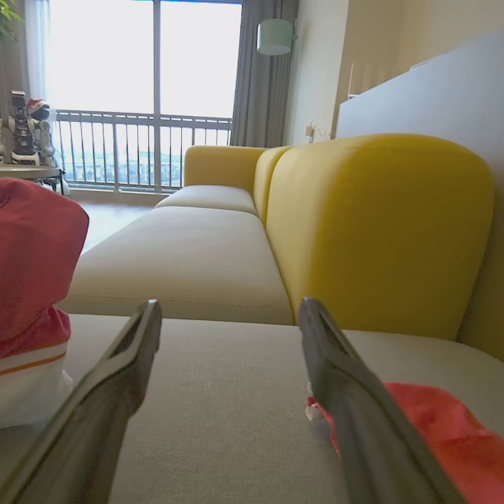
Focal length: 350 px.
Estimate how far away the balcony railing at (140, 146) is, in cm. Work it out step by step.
Actual span ≈ 86.2 cm
Edge pixels: (138, 190), (142, 114)
Span in pixels = √((142 − 138)² + (190 − 114)²) = 76 px
Depth = focal length × actual span ÷ span in pixels = 350 × 86.2 ÷ 76 = 397.0 cm
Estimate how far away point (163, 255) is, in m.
0.909
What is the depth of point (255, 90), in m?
3.585
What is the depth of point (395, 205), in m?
0.606
